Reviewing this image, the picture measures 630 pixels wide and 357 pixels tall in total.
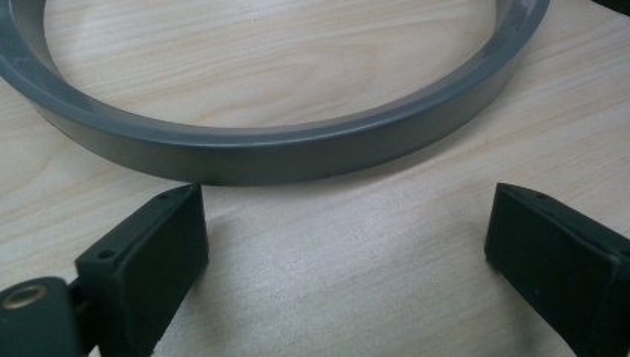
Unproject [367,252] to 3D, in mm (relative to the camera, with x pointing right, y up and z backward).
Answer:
(17, -23, -100)

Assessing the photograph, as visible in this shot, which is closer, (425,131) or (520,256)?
(520,256)

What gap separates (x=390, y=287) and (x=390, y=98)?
0.073 metres

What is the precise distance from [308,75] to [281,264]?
0.257ft

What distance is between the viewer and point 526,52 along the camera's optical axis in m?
0.142

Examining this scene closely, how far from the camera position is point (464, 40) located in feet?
0.475

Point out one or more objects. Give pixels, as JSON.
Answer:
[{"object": "ring", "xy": [283, 149]}]

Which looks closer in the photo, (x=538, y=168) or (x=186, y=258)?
(x=186, y=258)

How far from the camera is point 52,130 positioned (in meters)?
0.119

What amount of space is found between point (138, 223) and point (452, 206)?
0.092m

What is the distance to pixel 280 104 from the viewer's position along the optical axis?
0.126m

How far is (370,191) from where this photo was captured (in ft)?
0.359

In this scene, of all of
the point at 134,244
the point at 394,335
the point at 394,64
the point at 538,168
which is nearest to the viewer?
the point at 134,244

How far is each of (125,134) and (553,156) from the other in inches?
5.67

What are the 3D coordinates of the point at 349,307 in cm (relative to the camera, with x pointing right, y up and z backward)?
(1.0, -3.7, -9.2)

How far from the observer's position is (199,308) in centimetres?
9.2

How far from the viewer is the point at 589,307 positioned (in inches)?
2.36

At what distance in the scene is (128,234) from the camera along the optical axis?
0.211 feet
